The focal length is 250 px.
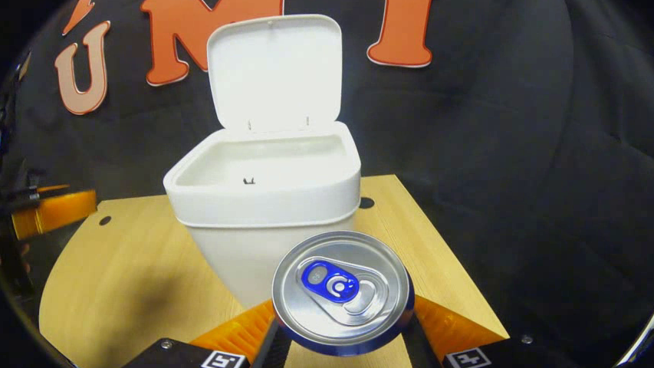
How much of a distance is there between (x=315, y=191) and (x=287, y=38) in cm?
24.8

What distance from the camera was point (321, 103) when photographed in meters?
0.33

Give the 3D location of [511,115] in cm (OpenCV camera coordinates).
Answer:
(45.4, -20.2, 46.6)

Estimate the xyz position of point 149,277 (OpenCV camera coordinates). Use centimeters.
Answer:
(-36.4, 20.9, 36.8)

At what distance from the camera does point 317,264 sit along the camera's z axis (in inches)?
4.32

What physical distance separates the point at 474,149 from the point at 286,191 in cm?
60.1

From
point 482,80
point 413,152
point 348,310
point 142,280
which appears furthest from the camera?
point 413,152

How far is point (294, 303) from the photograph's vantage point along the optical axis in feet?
0.33

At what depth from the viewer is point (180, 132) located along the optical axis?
525 mm

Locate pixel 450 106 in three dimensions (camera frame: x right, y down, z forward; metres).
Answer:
(0.320, -0.236, 0.559)

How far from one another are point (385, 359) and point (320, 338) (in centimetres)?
25.8

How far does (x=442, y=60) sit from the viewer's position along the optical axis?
46.9 cm

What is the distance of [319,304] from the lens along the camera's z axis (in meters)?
0.10

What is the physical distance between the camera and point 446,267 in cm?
38.0

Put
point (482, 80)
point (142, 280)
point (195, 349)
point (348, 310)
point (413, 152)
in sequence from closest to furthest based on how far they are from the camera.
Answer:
point (195, 349)
point (348, 310)
point (142, 280)
point (482, 80)
point (413, 152)

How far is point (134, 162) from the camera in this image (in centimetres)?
56.2

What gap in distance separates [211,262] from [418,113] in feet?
1.89

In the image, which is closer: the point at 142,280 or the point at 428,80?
the point at 142,280

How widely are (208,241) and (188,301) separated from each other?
0.784 feet

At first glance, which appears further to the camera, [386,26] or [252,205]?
[386,26]

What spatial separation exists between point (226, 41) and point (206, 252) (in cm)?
30.4

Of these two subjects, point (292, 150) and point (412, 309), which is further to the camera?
point (292, 150)

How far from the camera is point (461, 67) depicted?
1.574ft
